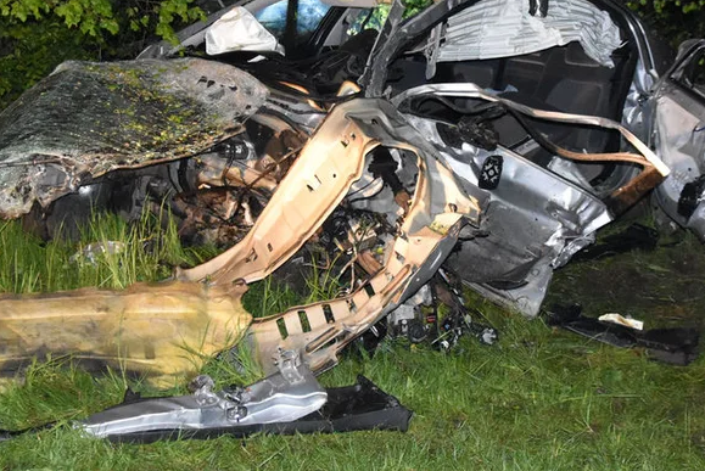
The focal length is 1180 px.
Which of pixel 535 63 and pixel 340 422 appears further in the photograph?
pixel 535 63

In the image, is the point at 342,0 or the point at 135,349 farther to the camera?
the point at 342,0

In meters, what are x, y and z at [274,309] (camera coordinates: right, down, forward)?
(-0.38, 0.36, 5.85)

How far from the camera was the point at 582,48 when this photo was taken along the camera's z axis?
673cm

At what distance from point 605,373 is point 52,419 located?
254cm

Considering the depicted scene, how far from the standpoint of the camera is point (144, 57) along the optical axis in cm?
684

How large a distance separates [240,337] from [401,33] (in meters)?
1.82

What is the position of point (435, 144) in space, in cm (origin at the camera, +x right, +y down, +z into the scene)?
(41, -45, 579)

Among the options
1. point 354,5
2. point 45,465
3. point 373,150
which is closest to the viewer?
point 45,465

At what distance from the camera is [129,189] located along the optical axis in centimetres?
644

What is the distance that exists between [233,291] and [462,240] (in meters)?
1.14

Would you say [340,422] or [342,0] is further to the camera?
[342,0]

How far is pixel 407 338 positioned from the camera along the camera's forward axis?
18.9 feet

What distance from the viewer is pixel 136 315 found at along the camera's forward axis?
5.03 metres

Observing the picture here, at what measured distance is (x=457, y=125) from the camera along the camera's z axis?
587 cm

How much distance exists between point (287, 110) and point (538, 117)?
1.23 metres

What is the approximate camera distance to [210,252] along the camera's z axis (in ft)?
20.5

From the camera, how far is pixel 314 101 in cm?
567

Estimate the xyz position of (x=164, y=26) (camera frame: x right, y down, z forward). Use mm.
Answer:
(-1074, -1202, 6762)

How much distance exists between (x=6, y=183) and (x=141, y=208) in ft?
3.86

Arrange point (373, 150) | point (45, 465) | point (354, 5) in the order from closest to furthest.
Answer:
point (45, 465) → point (373, 150) → point (354, 5)

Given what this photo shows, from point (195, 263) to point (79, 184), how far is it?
38.0 inches

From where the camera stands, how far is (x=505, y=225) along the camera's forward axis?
6086mm
